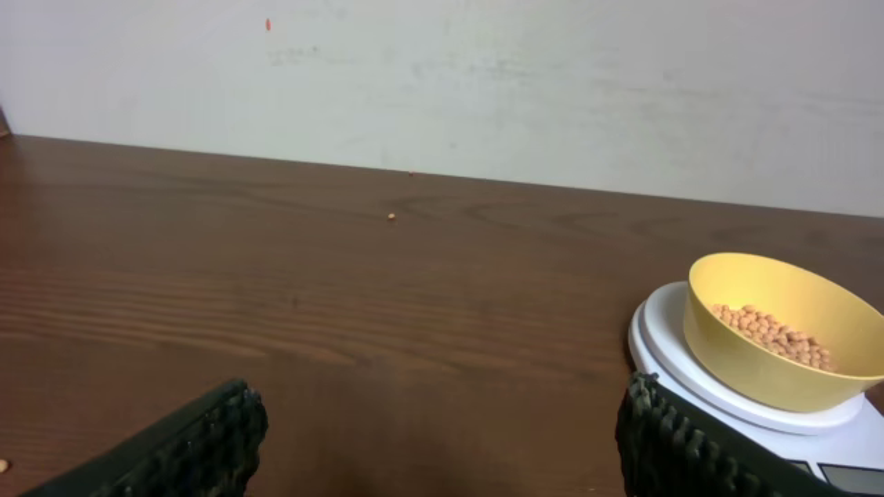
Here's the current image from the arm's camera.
What about the scale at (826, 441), within 130 mm of the jaw tips? Answer yes or no.

No.

Is the gripper more to the left than the pale yellow bowl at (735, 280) is? Answer yes or no.

Yes.

Tell me whether the jaws would still fall short of the pale yellow bowl once pushed 320 mm along their axis. Answer yes or no.

No.

